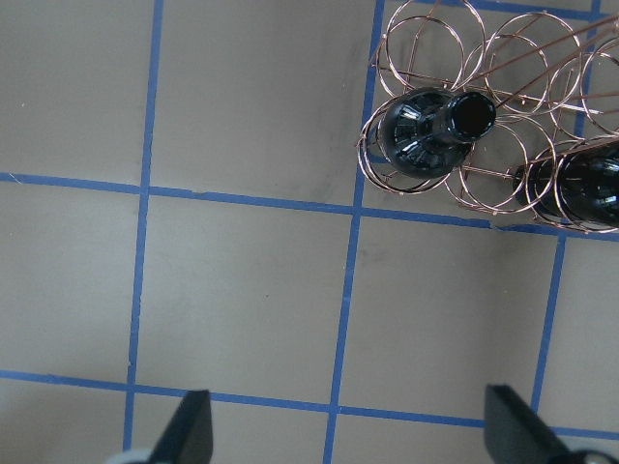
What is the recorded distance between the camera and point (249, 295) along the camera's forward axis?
0.525 meters

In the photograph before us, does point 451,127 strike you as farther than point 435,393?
No

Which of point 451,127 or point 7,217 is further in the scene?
point 7,217

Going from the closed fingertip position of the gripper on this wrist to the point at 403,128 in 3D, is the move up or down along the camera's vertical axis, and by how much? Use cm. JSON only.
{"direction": "up", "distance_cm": 13.5}

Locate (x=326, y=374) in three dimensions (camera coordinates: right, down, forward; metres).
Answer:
(0.018, 0.169, 0.533)

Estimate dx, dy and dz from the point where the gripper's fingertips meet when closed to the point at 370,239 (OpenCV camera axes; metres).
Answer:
(0.056, -0.050, 0.355)

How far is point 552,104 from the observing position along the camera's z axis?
494 millimetres

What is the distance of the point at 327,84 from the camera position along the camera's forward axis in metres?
0.498

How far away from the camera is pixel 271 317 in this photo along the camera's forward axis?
52.7 cm

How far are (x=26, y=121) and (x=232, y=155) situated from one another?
0.238 metres

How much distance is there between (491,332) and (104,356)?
0.458m

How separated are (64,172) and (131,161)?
79mm

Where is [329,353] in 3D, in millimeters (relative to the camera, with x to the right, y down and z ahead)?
(21, 143, 530)

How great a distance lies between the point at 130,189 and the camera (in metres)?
0.515

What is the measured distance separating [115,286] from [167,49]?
0.907 ft

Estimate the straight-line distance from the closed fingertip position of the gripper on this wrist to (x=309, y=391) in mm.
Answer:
398

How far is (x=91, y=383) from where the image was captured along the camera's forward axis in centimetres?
54.0

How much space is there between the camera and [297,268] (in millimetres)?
520

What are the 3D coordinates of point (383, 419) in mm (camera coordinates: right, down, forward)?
(86, 223, 537)

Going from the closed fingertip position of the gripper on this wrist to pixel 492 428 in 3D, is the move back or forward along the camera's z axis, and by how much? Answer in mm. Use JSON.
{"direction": "back", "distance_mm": 21}

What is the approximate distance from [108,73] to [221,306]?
0.291 m

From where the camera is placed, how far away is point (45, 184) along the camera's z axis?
51.6 cm

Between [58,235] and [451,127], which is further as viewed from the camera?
[58,235]

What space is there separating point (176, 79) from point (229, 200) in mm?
146

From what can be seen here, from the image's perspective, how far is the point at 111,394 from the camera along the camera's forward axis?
54.1cm
